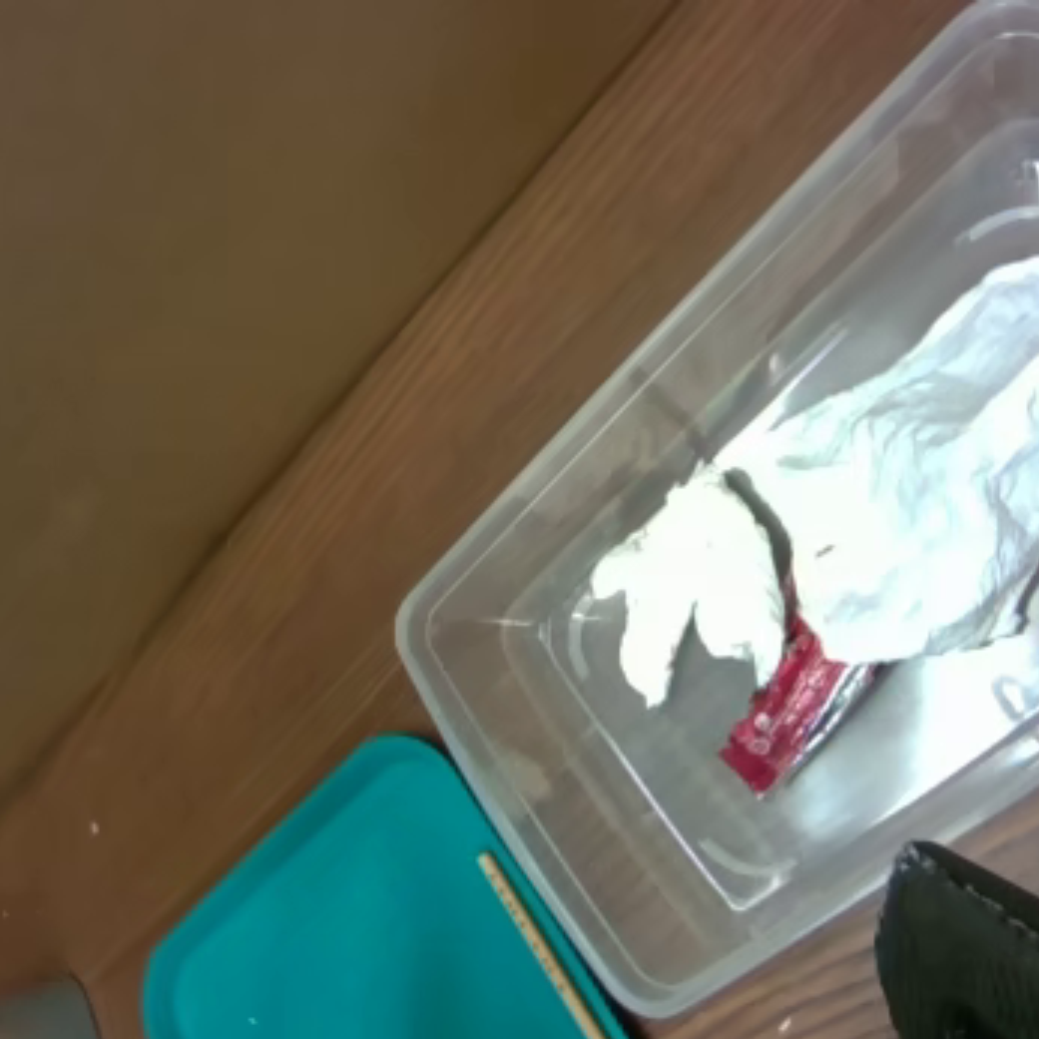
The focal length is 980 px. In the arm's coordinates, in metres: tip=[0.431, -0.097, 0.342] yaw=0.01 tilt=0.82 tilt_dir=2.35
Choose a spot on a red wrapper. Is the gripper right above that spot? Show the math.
Red wrapper: at (815, 687)
Where the gripper would land: (953, 716)
Error right in the picture ≈ -0.043 m
Error up in the picture ≈ 0.011 m
Picture right, in the arm's axes = (cos(yaw), sin(yaw)) = (cos(0.01), sin(0.01)) = (1.000, 0.010)
Picture up, in the arm's axes = (-sin(yaw), cos(yaw)) = (-0.010, 1.000)
Move = error right × picture right + error up × picture up = -0.043 × (1.000, 0.010) + 0.011 × (-0.010, 1.000) = (-0.043, 0.011) m
Target = tip + move = (0.431, -0.097) + (-0.043, 0.011) = (0.388, -0.086) m
Length of the move = √((-0.043)² + 0.011²) = 0.044 m
Lined up (within 0.02 m)? 0.044 ≥ 0.02, so no
